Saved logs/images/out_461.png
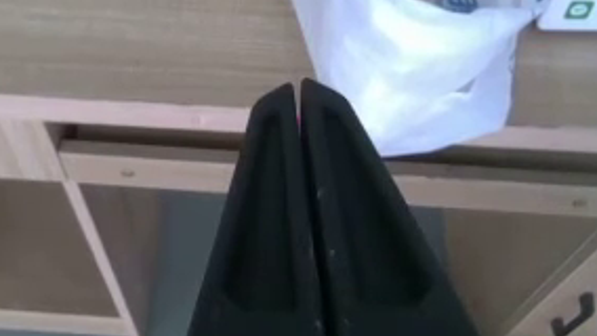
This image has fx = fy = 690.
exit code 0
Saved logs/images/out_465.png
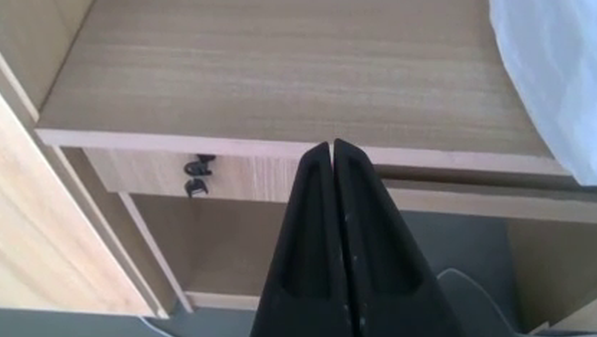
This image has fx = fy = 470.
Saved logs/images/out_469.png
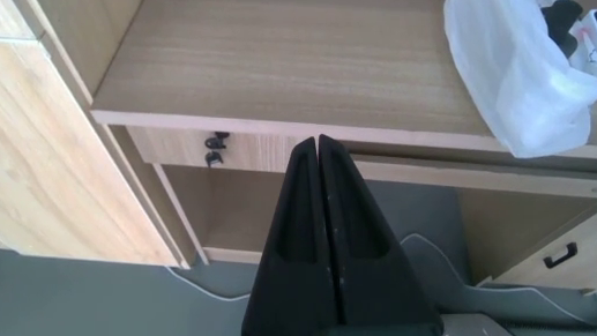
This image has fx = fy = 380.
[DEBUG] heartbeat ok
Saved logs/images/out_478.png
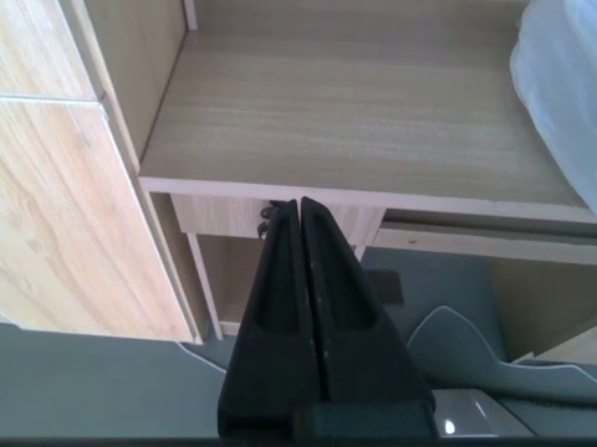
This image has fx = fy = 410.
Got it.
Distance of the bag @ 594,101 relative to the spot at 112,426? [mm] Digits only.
1107
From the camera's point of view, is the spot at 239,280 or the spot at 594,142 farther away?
spot at 239,280
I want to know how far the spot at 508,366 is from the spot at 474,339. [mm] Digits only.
101
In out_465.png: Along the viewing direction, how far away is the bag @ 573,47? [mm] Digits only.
434
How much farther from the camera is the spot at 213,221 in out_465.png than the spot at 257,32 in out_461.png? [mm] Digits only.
586
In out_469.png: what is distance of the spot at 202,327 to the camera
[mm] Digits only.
1018
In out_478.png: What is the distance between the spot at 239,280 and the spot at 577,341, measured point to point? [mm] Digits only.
773
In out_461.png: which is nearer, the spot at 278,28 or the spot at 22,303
spot at 278,28
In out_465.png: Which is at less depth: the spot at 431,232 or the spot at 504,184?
spot at 504,184
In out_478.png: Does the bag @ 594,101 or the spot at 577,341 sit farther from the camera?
spot at 577,341
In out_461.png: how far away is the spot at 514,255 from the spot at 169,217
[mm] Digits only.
572
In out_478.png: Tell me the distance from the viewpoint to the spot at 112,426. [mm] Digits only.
947
